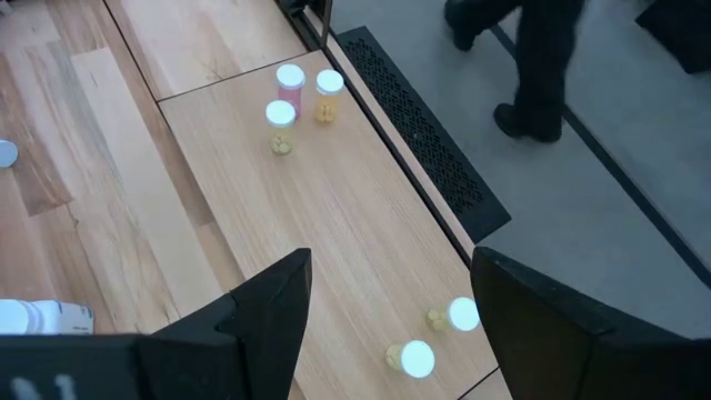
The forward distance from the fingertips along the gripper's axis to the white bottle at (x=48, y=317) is 129 millimetres.
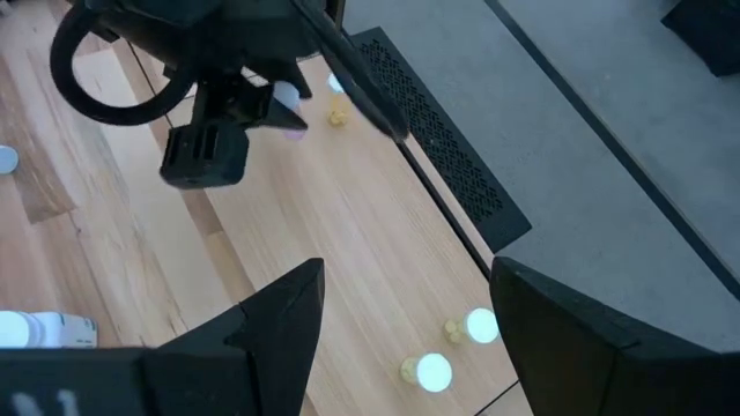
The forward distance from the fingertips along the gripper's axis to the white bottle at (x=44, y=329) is 127 millimetres.
